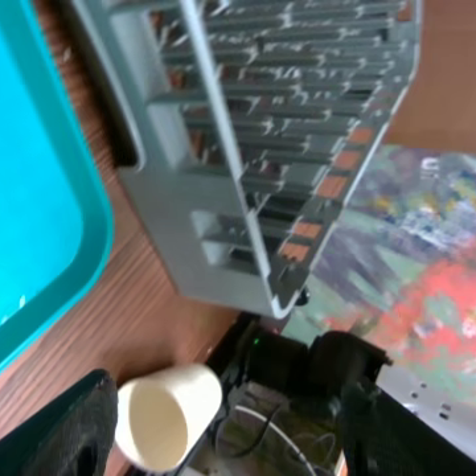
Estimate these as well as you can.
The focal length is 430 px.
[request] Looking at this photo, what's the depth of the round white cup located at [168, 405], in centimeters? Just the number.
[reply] 35.1
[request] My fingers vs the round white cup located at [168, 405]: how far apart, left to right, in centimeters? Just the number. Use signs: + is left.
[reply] 5.0
